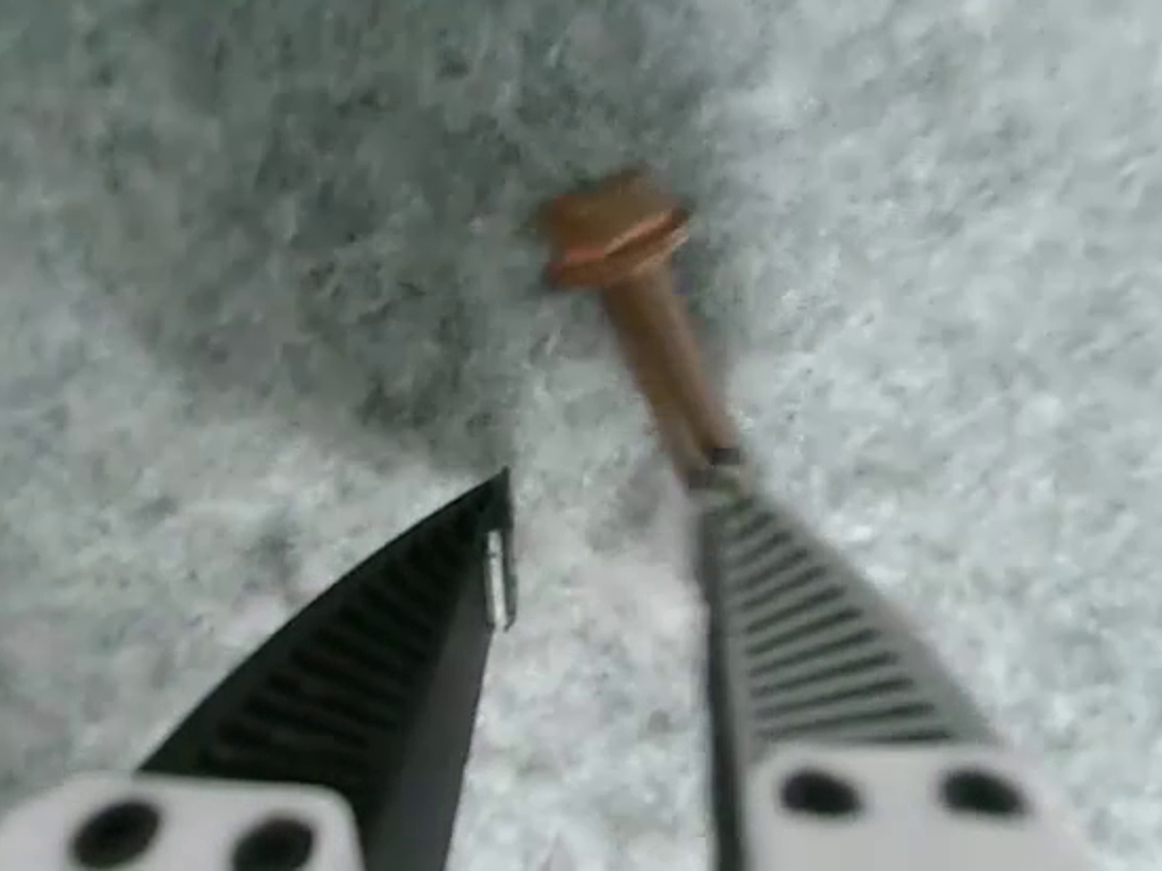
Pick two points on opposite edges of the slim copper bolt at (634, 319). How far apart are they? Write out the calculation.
True size: about 3.7 cm
Edge pixels: (603, 183), (661, 436)
Apparent size = sqrt((661 - 603)^2 + (436 - 183)^2) = 260 px
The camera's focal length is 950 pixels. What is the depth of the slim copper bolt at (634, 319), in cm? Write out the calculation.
Depth = focal length * true size / apparent size = 950 * 3.7 / 260 = 13.5 cm
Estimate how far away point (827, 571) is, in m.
0.106
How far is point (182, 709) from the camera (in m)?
0.131
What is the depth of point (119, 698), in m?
0.129
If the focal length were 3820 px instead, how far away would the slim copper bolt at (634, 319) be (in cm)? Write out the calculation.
Depth = focal length * true size / apparent size = 3820 * 3.7 / 260 = 54.4 cm
